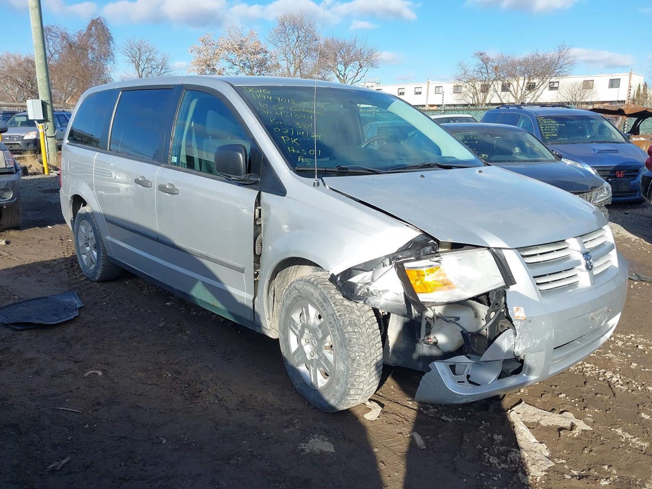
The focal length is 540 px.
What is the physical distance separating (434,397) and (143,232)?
9.29 ft

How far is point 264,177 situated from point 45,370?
2.05 meters

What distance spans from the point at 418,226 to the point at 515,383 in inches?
36.9

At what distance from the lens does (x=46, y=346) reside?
13.6ft

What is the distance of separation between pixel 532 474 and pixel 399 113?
110 inches

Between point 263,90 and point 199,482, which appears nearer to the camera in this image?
point 199,482

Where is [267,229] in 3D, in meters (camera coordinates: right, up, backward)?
(-0.36, 0.09, -3.34)

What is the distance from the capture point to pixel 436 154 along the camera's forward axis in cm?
397

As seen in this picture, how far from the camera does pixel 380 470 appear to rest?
2.72 meters

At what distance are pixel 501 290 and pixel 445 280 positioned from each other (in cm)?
31

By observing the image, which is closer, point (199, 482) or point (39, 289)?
point (199, 482)

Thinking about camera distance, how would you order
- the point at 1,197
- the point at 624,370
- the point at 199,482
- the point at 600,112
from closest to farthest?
the point at 199,482 < the point at 624,370 < the point at 1,197 < the point at 600,112

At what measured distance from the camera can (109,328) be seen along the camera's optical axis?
452 centimetres

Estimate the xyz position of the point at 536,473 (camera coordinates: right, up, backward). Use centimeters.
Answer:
(106, -115, -269)

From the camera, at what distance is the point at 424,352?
2901 millimetres

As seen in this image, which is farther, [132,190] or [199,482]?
[132,190]

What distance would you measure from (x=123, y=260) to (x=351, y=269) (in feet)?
9.63

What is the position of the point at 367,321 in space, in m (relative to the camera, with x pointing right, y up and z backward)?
(0.23, -0.42, -2.90)

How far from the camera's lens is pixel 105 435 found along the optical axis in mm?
3003

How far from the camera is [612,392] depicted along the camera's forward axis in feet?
11.4

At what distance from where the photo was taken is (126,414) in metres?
3.21

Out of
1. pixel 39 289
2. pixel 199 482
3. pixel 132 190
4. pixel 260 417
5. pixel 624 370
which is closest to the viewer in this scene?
pixel 199 482

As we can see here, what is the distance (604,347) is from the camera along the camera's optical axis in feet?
13.7
